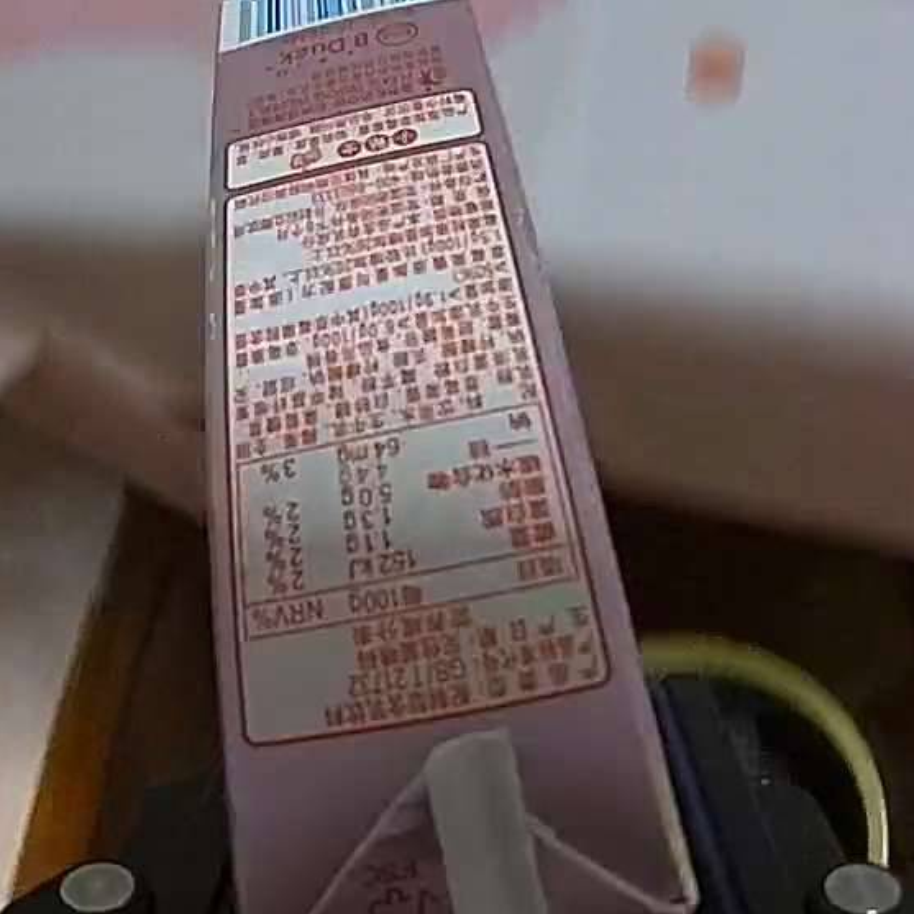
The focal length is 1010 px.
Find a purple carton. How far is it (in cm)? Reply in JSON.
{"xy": [434, 709], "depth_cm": 8.4}
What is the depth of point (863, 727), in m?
0.713
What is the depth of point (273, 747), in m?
0.083
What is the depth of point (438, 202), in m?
0.109
